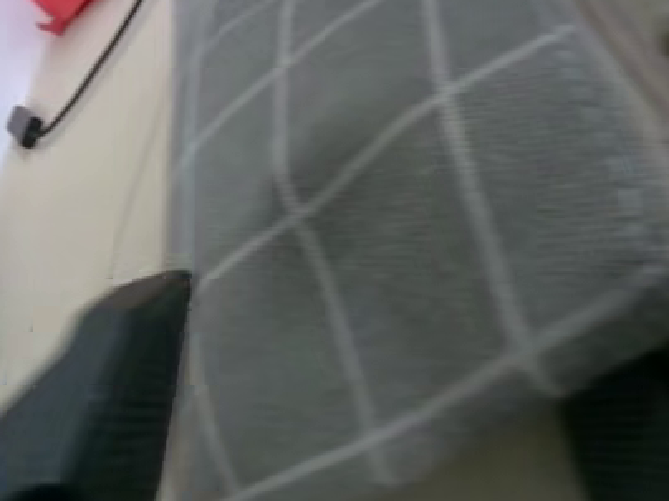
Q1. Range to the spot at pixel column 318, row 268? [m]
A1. ~0.097 m

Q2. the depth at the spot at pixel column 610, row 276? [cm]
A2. ~6.3 cm

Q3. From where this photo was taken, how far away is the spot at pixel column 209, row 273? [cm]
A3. ~11.1 cm

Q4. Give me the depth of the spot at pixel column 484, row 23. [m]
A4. ~0.090 m

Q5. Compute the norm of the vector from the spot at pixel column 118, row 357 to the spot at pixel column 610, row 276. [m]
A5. ~0.052 m

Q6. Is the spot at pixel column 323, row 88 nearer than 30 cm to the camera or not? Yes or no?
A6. Yes

